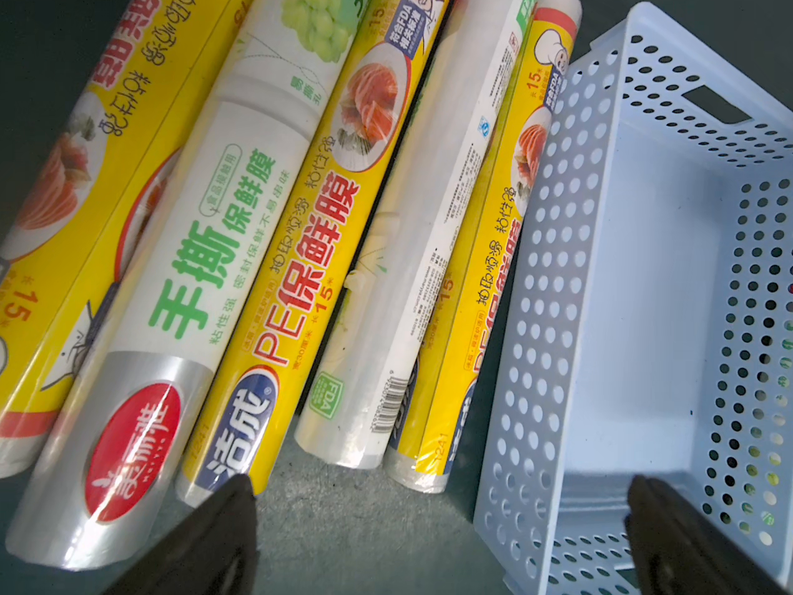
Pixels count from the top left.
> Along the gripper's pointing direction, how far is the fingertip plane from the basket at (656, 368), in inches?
Around 9.2 in.
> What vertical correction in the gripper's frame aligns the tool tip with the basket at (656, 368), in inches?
6.2 in down.
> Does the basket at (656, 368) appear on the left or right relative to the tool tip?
Right.
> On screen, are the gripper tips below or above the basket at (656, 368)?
Below.
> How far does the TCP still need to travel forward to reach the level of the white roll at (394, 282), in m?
Around 0.130 m.
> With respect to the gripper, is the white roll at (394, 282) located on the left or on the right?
Left.
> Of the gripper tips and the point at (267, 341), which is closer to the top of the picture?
The point at (267, 341).
